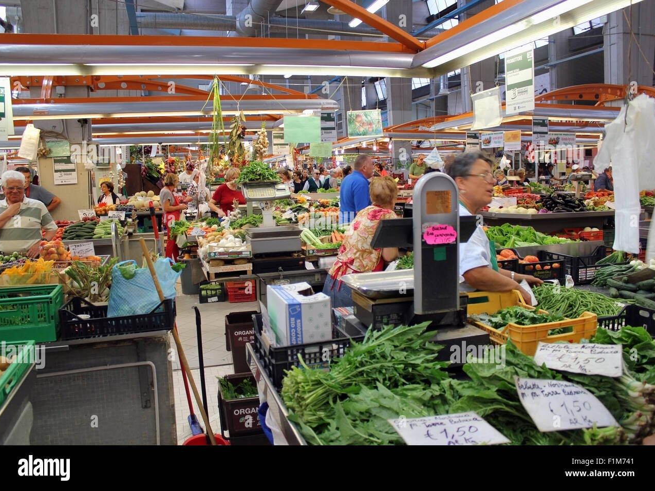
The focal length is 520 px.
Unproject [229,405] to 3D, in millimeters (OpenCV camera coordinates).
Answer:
(-657, 1078, 3475)

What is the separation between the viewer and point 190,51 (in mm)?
4341

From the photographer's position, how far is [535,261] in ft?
17.0

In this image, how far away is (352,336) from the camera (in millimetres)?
2518

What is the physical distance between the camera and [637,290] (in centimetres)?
412

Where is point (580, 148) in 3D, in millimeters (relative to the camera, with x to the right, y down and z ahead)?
(11328, -4330, 23122)

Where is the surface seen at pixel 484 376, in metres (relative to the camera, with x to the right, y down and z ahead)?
(0.58, 0.49, 1.92)

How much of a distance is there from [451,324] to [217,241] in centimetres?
512

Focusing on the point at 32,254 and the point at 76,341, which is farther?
the point at 32,254

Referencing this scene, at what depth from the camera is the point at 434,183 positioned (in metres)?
2.20

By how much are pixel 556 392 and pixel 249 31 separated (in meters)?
15.6

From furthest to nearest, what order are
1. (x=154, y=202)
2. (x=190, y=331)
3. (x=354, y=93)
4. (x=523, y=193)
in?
(x=354, y=93), (x=154, y=202), (x=523, y=193), (x=190, y=331)

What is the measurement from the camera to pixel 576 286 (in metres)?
4.68

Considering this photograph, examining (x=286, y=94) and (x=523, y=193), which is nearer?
(x=286, y=94)

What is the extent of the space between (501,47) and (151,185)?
1563 cm

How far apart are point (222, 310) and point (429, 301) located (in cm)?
602

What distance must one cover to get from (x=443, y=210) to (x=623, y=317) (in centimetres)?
161

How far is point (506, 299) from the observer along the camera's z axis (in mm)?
3051

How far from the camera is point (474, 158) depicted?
10.8 ft

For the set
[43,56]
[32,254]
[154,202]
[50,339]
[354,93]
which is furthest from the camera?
[354,93]

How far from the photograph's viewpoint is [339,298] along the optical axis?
4758mm

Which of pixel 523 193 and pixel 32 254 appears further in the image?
pixel 523 193

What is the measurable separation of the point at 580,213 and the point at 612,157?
5.49m
